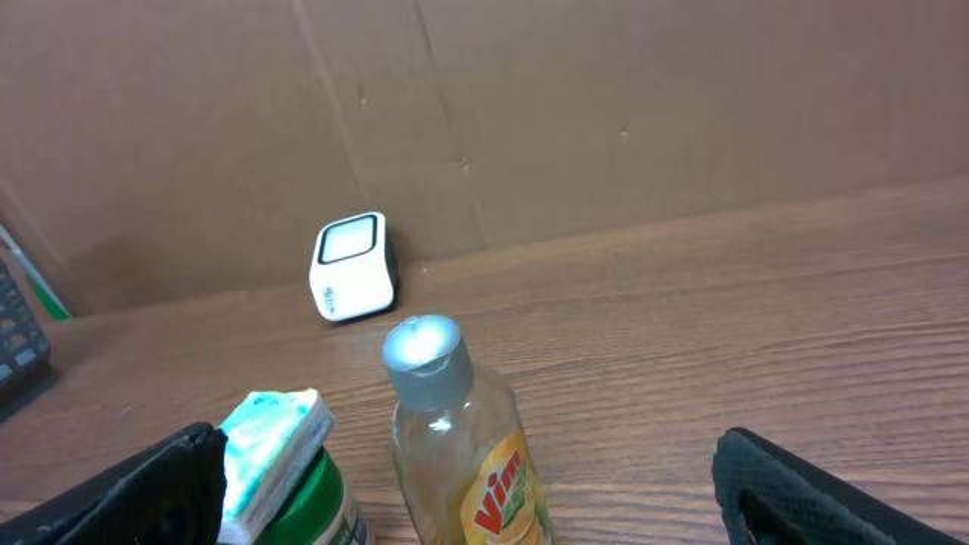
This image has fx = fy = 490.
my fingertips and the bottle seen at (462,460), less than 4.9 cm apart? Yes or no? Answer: No
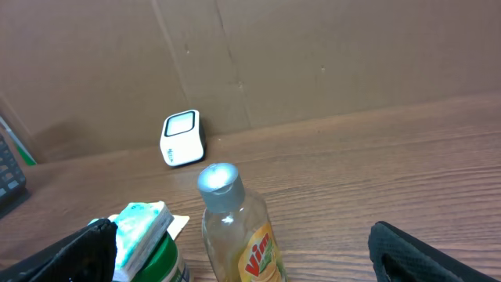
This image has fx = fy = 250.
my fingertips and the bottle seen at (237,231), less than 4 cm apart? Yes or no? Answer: No
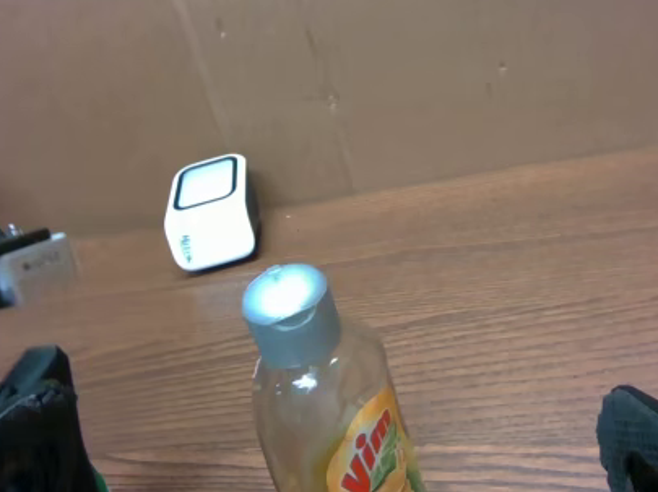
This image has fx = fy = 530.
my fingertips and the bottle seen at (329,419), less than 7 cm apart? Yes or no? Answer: No
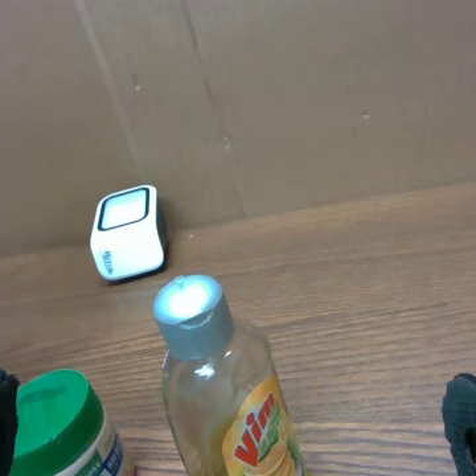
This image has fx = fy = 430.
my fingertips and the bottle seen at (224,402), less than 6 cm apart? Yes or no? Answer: No
